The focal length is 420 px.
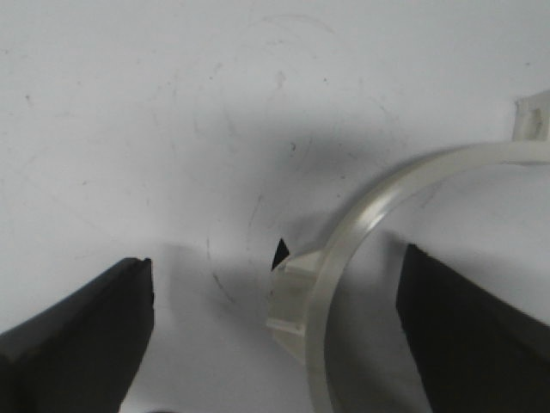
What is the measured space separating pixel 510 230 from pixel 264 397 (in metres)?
0.096

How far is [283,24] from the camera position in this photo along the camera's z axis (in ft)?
0.459

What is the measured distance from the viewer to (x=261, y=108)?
0.459 ft

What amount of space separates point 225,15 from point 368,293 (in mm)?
103

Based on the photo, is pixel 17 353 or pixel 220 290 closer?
pixel 17 353

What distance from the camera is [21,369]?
6.2 cm

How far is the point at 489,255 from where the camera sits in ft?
0.442

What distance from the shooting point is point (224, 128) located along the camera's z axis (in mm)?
141

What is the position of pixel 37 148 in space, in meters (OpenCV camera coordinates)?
(-0.081, -0.013, 0.145)

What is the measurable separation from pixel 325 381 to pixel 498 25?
124 mm

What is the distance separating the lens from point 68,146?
0.474ft

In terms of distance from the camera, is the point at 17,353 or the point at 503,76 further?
the point at 503,76

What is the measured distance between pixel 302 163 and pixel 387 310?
0.055 metres

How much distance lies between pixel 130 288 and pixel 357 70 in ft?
0.312

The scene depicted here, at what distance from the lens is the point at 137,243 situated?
0.143 meters

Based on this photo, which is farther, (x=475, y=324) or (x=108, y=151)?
(x=108, y=151)

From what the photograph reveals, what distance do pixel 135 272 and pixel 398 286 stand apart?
2.90 inches

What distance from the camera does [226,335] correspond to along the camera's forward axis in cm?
14.1

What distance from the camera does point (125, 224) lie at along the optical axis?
0.143 metres

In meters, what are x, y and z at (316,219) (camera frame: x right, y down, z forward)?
(0.013, 0.011, 0.139)

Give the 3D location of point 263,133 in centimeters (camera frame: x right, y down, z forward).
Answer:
(-0.4, -1.8, 14.0)
